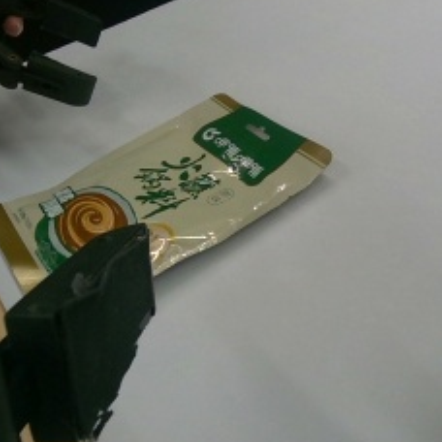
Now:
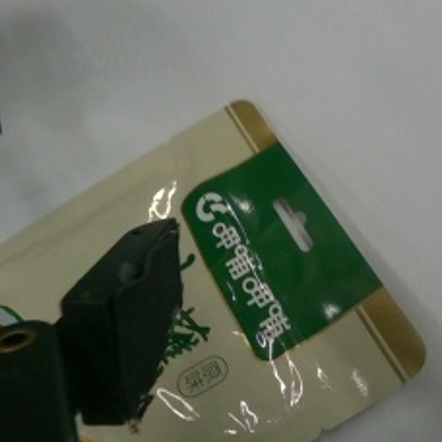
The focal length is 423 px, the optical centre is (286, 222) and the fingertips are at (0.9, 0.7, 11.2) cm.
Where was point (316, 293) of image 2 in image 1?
[275, 152]
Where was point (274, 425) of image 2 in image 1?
[264, 205]
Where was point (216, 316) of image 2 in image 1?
[223, 173]
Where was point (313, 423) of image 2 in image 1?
[284, 195]
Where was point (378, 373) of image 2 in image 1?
[312, 169]
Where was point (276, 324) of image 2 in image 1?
[256, 170]
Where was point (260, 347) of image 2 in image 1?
[250, 180]
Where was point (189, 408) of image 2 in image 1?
[217, 208]
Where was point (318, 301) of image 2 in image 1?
[277, 155]
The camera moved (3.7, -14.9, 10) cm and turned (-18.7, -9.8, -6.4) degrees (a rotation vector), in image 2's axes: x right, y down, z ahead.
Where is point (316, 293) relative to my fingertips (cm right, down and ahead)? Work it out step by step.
In image 1: (275, 152)
Lens distortion: small
With the camera's turn undone = (275, 152) rotated by (18.7, 9.8, 6.4) degrees = (369, -2)
Disparity in y = -2 - 293 = -295 px
Pixels from centre = -2 - 222 = -224 px
Depth = (focal length * move down - pixels from centre * move ahead) / disparity = (423 * (-14.9) - (-224) * 10) / (-295) = (-6302.7 - (-2240)) / (-295) = -4062.7 / (-295) = 13.8 cm
Right of the camera = (x - centre x) * depth / focal length = (316 - 286) * 13.8 / 423 = 1.0 cm
Down from the camera = (y - centre y) * depth / focal length = (293 - 222) * 13.8 / 423 = 2.3 cm
From the fingertips = (right, down, depth) - fingertips = (1.0, 2.3, 13.8) - (0.9, 0.7, 11.2) = (0.1, 1.6, 2.6) cm
Between the fingers? no
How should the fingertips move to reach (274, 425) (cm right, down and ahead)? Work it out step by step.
In image 1: (264, 205)
Lens distortion: small
With the camera's turn undone = (264, 205) rotated by (18.7, 9.8, 6.4) degrees = (349, 61)
Disparity in y = 61 - 425 = -364 px
Pixels from centre = 61 - 222 = -161 px
Depth = (focal length * move down - pixels from centre * move ahead) / disparity = (423 * (-14.9) - (-161) * 10) / (-364) = (-6302.7 - (-1610)) / (-364) = -4692.7 / (-364) = 12.9 cm
Right of the camera = (x - centre x) * depth / focal length = (274 - 286) * 12.9 / 423 = -0.4 cm
Down from the camera = (y - centre y) * depth / focal length = (425 - 222) * 12.9 / 423 = 6.2 cm
From the fingertips = (right, down, depth) - fingertips = (-0.4, 6.2, 12.9) - (0.9, 0.7, 11.2) = (-1.3, 5.5, 1.7) cm
Between the fingers? no
